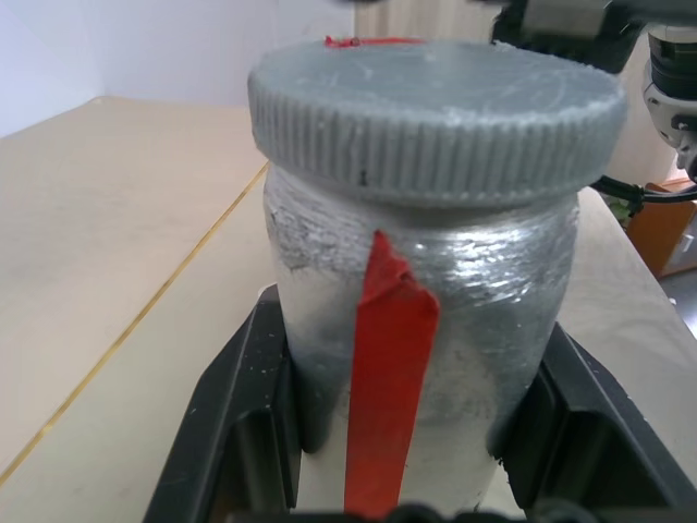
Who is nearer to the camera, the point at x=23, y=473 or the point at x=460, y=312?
point at x=460, y=312
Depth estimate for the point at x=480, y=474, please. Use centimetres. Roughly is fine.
7
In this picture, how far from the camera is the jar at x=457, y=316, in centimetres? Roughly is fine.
6
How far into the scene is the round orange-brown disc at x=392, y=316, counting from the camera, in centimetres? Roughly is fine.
round orange-brown disc not found
